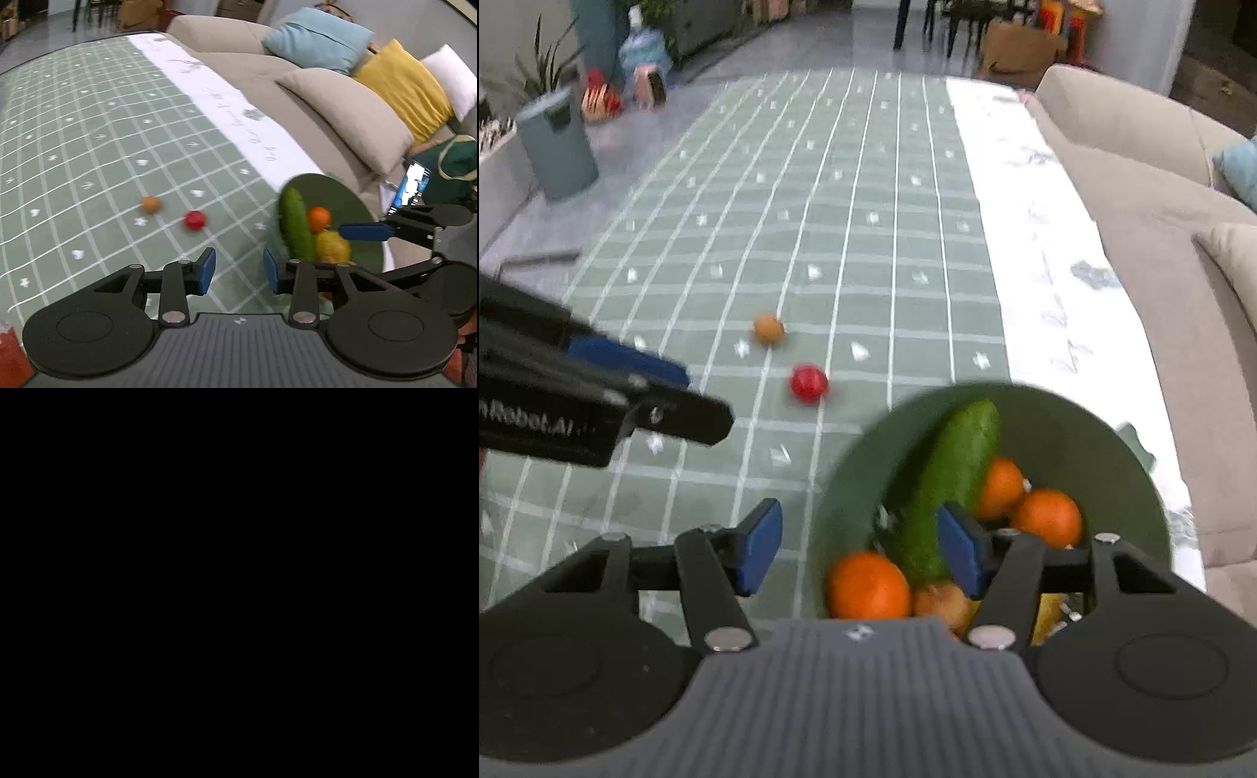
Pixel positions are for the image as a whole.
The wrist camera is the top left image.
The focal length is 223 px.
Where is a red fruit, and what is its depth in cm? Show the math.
Location: (195, 220)
Edge pixels: (183, 220), (207, 220)
Size in the image = 207 - 183 = 24 px
Actual size ≈ 3.2 cm
Depth = focal length × actual size / size in the image = 223 × 3.2 / 24 = 29.7 cm
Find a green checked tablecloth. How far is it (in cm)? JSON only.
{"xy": [89, 155], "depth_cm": 30.8}
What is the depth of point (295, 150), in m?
0.481
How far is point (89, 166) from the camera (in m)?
0.297
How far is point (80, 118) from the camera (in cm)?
34.3
